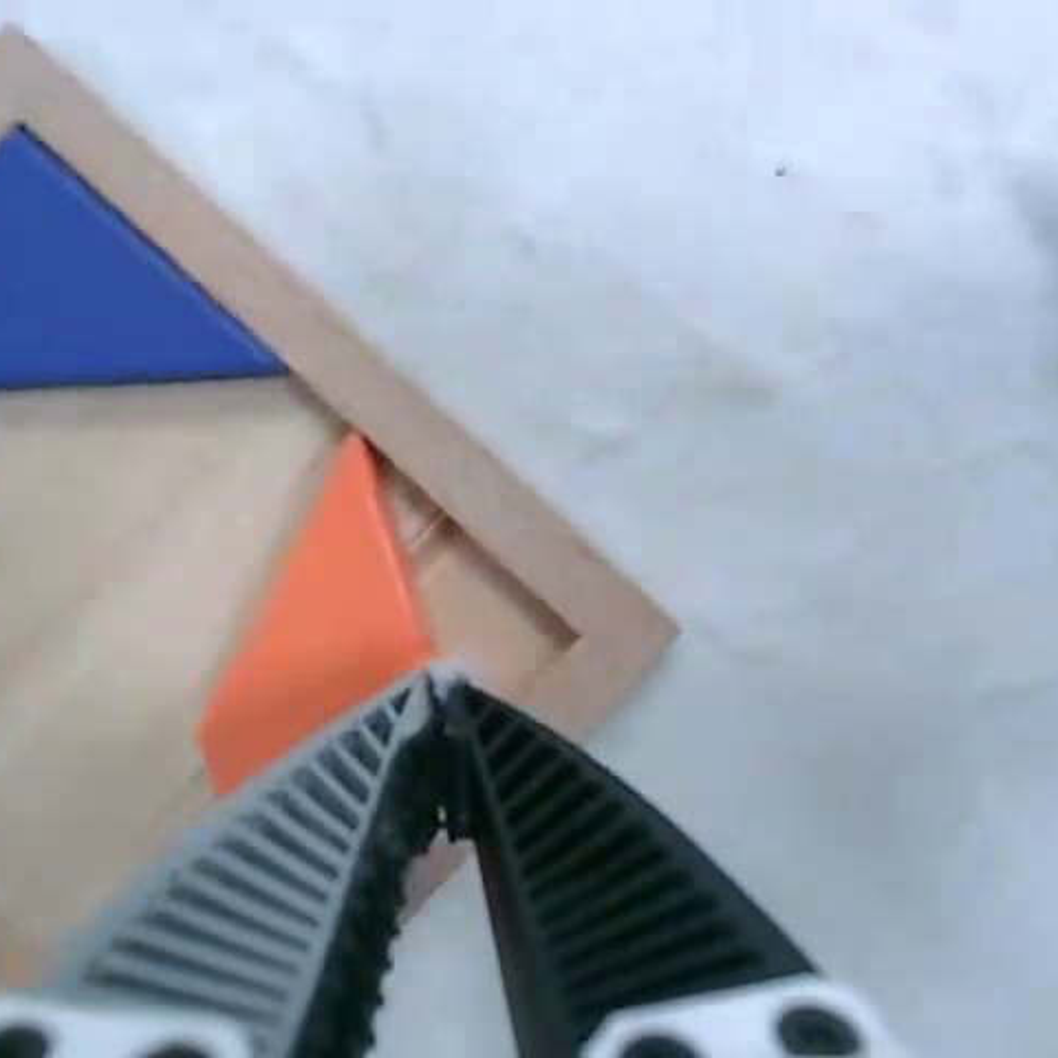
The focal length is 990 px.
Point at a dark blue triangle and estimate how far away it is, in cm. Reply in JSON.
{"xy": [40, 289], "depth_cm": 13.9}
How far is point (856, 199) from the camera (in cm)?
13.5
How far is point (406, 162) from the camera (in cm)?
13.8
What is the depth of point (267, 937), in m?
0.086
